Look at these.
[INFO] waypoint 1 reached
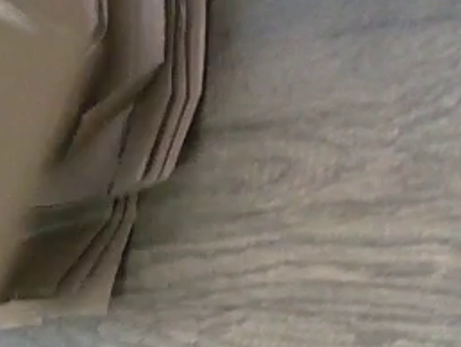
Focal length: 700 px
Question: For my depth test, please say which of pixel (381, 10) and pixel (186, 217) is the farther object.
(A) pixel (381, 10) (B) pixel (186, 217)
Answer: B

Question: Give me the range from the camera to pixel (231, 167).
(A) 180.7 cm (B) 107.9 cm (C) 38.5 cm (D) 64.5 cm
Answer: C

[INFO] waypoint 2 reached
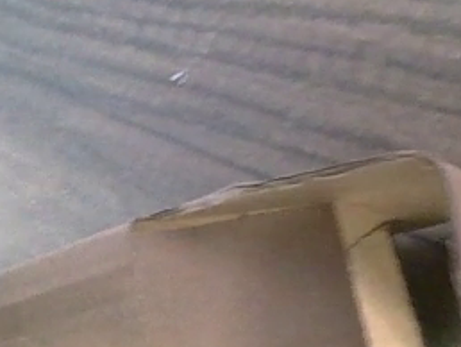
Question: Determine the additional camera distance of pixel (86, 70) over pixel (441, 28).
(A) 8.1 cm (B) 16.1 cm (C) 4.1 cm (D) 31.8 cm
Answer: A

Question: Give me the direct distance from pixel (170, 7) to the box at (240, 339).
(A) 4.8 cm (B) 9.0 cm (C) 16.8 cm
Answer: C

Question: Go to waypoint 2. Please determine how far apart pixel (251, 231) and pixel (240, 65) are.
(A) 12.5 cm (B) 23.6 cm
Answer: A

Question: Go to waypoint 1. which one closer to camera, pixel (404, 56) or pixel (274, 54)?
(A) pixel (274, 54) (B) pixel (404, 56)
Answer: B

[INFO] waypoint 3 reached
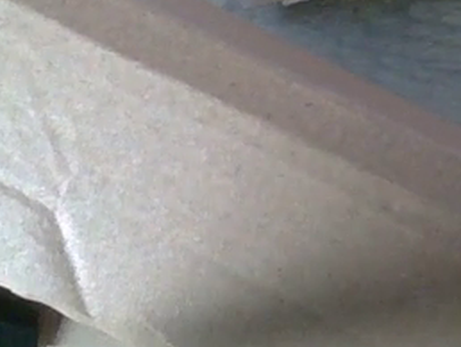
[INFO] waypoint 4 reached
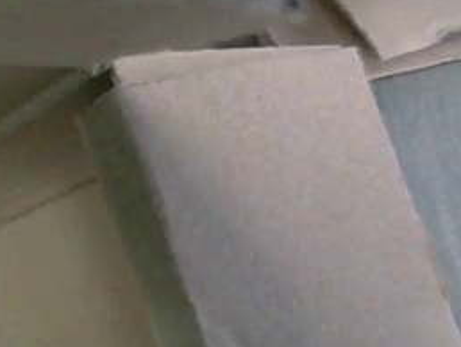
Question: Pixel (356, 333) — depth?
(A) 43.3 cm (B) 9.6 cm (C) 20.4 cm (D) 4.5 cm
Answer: B

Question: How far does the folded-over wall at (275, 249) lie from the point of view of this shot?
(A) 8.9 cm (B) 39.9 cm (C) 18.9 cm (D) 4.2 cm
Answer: A

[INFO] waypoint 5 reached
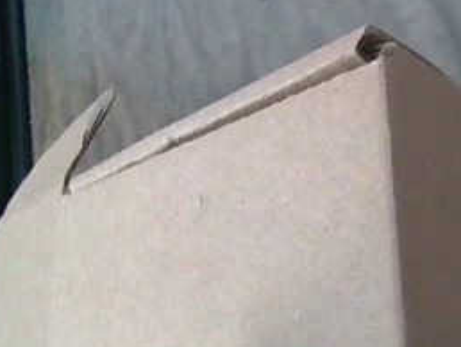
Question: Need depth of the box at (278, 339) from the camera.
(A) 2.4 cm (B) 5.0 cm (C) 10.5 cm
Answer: C

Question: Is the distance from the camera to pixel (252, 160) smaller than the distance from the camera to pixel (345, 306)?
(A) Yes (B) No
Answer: B

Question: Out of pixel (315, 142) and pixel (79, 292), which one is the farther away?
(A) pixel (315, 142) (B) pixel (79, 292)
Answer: B

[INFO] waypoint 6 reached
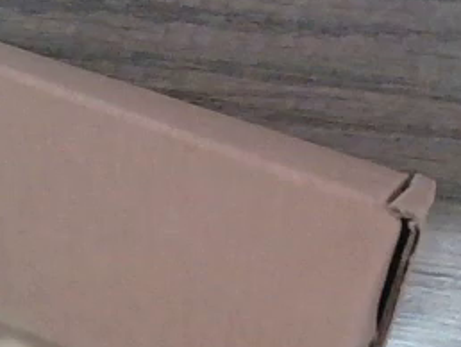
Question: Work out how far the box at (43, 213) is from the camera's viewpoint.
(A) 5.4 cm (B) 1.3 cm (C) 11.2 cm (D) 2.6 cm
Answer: C

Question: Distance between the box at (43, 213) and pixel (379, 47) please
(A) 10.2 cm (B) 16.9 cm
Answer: A

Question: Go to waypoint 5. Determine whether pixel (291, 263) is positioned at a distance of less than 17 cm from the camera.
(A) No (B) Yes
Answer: B

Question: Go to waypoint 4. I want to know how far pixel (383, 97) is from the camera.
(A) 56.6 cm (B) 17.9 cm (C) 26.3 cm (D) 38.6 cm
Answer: D

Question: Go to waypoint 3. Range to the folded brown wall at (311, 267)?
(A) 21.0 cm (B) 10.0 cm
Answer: B

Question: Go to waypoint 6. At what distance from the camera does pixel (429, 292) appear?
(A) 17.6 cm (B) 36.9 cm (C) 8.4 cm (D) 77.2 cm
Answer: A

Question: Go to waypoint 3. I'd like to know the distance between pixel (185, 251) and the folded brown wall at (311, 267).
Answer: 1.9 cm

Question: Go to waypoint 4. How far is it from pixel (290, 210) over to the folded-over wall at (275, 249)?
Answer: 0.6 cm

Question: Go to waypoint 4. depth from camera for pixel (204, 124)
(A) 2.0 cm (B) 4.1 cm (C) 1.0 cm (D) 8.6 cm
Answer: D

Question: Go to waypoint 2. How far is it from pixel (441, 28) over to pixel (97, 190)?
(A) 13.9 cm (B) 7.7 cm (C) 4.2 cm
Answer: A

